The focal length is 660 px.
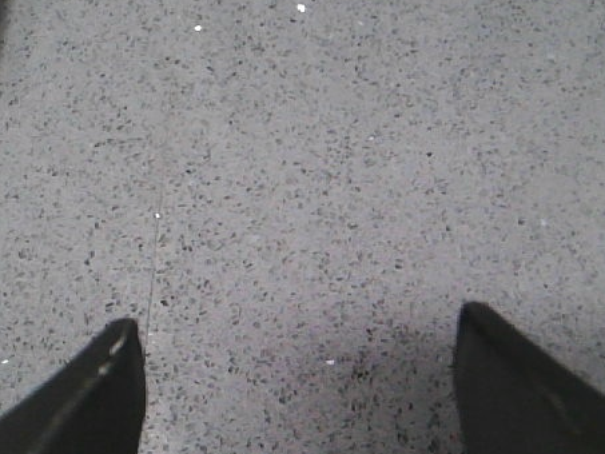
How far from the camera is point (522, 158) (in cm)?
29.0

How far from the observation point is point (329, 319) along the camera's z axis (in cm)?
26.4

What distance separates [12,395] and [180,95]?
147mm

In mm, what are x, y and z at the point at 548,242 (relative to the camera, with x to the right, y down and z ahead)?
(101, 6, 274)

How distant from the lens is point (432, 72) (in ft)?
1.01

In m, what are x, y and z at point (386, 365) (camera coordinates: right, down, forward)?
(0.032, 0.053, 0.257)

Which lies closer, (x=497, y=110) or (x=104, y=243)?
(x=104, y=243)

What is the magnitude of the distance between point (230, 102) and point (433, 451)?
173 mm

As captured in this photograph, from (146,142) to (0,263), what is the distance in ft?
0.26

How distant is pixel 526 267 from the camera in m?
0.27

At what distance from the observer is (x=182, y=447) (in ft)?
0.81

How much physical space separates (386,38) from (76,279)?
182 millimetres

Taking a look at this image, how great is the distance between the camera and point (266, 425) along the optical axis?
249 mm

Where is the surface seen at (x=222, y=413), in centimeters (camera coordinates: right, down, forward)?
(-3.0, 6.9, 25.1)

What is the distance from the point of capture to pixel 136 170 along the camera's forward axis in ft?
0.96

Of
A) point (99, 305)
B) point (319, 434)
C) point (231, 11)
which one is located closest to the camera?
point (319, 434)

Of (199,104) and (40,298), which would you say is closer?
(40,298)

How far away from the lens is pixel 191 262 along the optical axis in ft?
0.90

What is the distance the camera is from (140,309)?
26.8 centimetres

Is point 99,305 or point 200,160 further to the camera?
point 200,160

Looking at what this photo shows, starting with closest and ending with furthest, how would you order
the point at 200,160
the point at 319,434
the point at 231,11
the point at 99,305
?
1. the point at 319,434
2. the point at 99,305
3. the point at 200,160
4. the point at 231,11

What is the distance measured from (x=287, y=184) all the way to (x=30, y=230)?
112 mm

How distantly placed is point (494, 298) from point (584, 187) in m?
0.07
